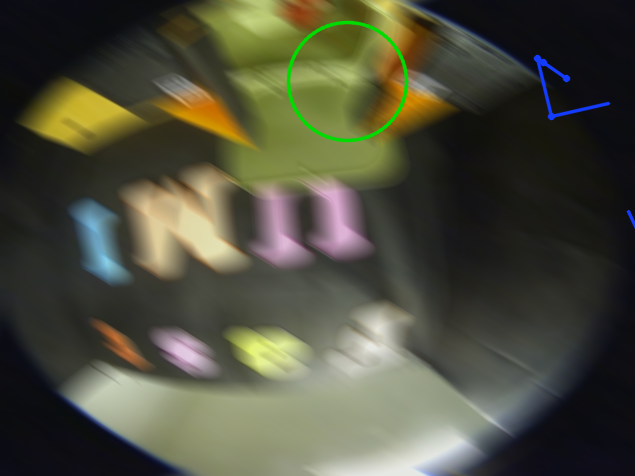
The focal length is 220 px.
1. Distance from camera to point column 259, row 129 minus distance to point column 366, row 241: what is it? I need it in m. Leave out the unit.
-0.46
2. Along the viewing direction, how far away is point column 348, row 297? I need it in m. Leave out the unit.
0.67
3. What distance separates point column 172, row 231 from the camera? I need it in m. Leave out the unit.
0.52
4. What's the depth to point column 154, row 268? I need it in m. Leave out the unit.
0.52
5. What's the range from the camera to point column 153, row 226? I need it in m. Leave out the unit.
0.50
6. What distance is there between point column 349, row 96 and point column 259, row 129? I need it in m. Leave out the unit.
0.12
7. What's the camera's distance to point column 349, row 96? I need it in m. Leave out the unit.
0.20
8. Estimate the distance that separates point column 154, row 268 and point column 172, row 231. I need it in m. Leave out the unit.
0.16
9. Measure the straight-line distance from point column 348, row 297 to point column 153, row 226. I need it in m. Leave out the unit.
0.67
